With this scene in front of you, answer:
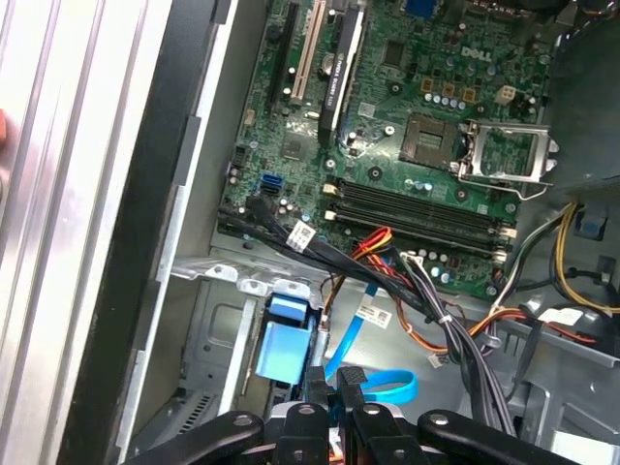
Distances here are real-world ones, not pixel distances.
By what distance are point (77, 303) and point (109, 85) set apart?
0.653 ft

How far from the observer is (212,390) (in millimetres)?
332

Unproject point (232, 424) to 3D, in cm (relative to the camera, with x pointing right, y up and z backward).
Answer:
(-2.0, -5.1, -10.3)

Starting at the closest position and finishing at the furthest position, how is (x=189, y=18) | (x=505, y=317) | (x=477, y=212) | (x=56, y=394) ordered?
(x=189, y=18) < (x=505, y=317) < (x=477, y=212) < (x=56, y=394)

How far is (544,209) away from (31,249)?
0.456m

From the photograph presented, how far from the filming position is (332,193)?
0.306 m

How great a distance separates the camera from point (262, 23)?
1.045 feet

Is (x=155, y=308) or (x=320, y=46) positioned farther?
(x=320, y=46)

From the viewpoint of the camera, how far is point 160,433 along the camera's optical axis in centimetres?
25.0

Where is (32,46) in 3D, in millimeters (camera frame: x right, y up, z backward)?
(-249, 173, -345)

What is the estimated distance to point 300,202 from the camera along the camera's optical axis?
12.73 inches

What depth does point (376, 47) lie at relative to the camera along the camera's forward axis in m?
0.328

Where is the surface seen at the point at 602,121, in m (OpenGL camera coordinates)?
(0.200, 0.078, -0.258)

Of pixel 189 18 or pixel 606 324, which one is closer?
pixel 189 18

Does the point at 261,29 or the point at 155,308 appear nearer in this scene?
the point at 155,308

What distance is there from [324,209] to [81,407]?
215 mm

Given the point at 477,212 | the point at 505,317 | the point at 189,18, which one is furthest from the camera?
the point at 477,212

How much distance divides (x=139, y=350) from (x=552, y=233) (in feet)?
1.082

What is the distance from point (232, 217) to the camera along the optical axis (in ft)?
0.954

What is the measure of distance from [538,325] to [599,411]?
6.3 centimetres

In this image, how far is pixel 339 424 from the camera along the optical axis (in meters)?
0.133

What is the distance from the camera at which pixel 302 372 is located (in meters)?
0.186

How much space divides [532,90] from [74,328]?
1.486 ft
